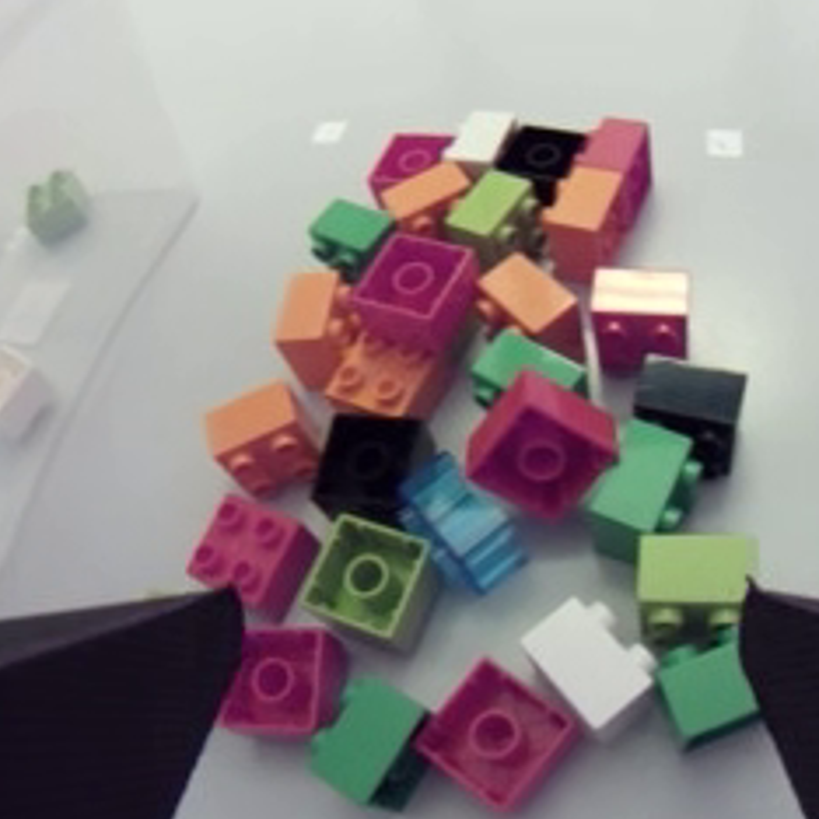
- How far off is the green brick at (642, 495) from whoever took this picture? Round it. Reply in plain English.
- 21 cm or so.
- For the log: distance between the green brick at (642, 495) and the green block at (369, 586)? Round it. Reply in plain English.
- approx 9 cm
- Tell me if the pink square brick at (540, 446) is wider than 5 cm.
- No.
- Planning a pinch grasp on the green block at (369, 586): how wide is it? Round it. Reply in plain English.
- I'd put it at 4 cm.
